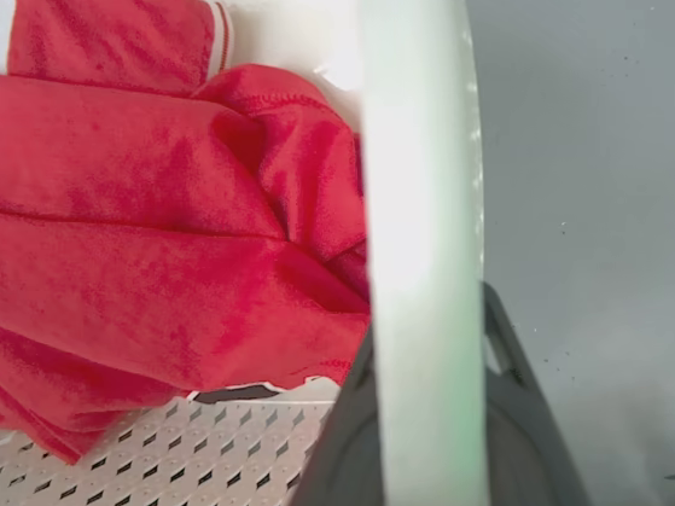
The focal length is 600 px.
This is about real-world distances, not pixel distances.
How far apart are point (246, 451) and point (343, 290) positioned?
0.089 metres

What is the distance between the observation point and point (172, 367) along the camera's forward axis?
0.671 ft

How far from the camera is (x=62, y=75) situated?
225 mm

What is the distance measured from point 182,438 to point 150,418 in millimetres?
20

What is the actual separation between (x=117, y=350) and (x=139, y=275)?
2.7cm

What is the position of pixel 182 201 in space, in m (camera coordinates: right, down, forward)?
(-0.050, -0.017, 0.206)

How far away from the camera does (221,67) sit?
0.792 ft

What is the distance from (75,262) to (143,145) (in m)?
0.043

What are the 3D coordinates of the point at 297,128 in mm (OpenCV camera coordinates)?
(-13, -43, 211)

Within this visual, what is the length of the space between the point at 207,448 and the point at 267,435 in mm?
24

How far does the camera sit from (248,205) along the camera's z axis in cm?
20.4

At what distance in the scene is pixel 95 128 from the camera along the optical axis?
0.205m

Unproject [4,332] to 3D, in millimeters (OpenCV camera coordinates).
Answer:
(-115, 28, 224)

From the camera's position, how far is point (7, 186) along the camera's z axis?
0.687 feet

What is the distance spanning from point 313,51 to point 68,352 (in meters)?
0.145

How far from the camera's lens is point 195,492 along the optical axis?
0.237 metres

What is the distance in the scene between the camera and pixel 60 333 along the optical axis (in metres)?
0.208

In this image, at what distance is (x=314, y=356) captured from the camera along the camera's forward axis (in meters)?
0.203
